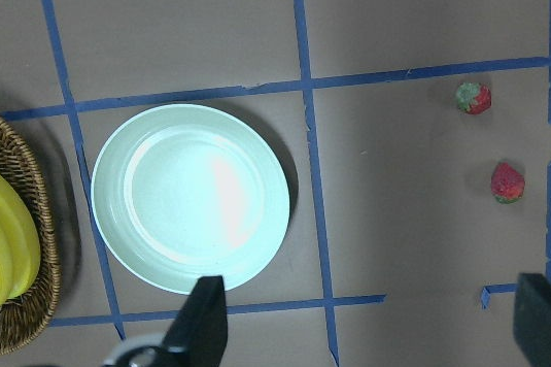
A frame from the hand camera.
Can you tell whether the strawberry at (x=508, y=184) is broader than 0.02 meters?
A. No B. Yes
B

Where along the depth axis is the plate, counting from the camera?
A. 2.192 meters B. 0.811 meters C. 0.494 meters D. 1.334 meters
C

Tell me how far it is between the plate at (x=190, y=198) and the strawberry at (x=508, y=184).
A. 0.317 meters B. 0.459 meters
A

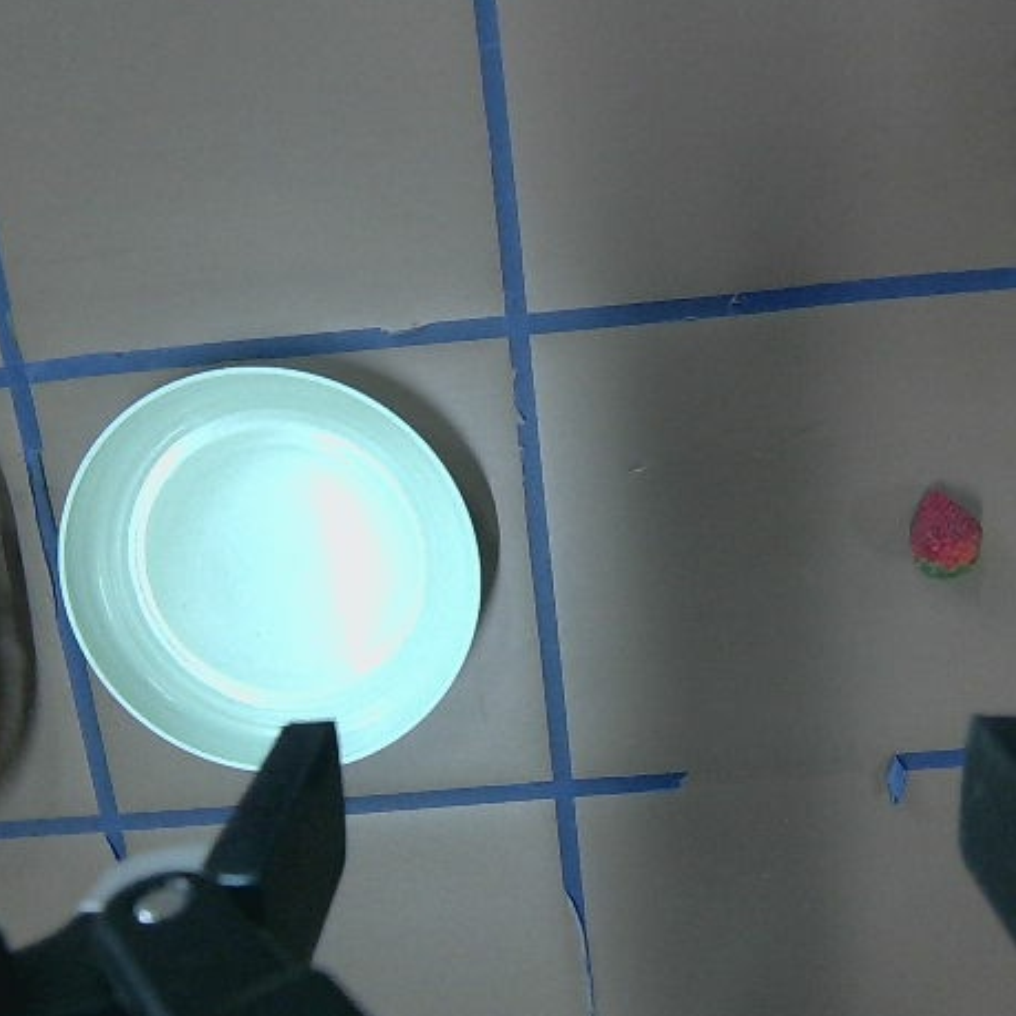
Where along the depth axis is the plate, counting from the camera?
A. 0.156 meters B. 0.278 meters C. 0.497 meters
C

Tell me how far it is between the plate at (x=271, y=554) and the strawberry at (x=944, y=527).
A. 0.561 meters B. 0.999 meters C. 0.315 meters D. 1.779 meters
C

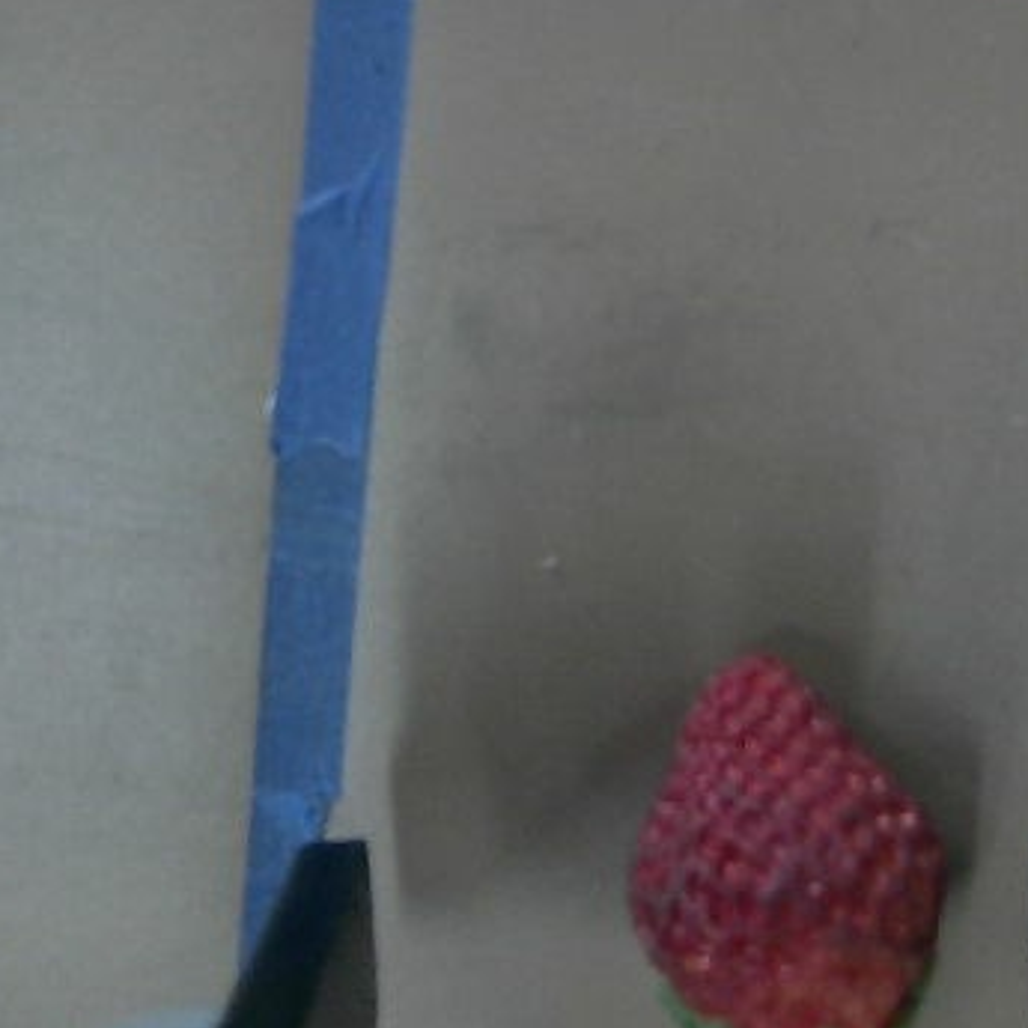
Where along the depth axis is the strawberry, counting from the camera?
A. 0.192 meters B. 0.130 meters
B

